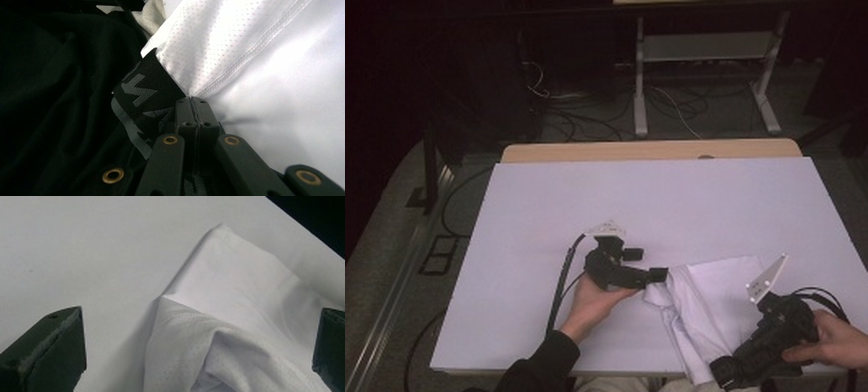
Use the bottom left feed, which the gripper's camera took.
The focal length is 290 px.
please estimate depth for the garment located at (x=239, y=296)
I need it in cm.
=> 24.3 cm
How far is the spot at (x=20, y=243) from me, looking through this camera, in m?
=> 0.169 m
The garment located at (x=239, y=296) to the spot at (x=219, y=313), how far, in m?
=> 0.037 m
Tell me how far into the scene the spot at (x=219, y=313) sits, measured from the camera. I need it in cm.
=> 21.6 cm
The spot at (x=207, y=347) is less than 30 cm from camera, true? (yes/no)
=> yes
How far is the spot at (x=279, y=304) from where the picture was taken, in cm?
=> 26.5 cm
